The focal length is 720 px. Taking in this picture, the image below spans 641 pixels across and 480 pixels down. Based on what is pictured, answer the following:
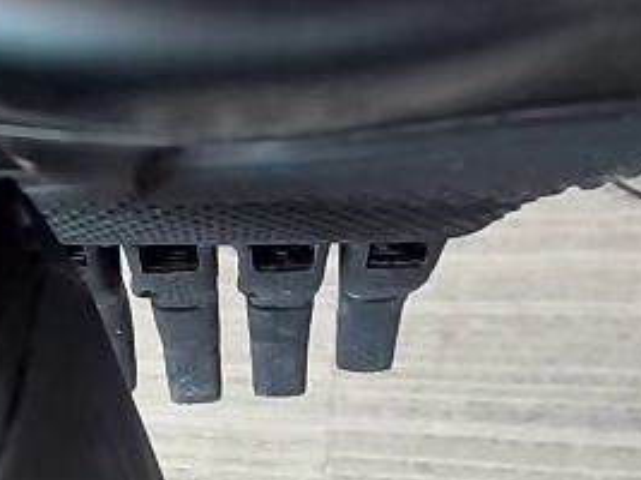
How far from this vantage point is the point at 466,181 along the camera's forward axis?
0.241ft

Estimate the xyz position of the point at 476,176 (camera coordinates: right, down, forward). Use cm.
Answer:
(1.5, -0.6, 7.3)

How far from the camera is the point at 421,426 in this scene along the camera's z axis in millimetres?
662

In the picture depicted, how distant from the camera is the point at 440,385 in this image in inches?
26.54

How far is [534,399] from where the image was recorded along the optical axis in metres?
0.663

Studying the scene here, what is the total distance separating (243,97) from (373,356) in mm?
139

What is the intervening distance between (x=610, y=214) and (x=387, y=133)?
2.298 ft

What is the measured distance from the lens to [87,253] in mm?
118

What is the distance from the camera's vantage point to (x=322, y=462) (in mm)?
662

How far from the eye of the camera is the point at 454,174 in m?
0.072

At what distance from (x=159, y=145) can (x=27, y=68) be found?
0.045 feet

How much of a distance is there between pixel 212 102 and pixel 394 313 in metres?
0.118

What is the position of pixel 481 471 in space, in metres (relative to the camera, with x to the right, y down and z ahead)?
(0.138, 0.204, 0.643)

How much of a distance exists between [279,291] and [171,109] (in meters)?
0.097

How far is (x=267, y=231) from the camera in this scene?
9.5cm

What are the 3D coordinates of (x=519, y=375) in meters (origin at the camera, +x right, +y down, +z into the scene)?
(0.176, 0.123, 0.670)

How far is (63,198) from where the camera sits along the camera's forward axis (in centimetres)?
7.6
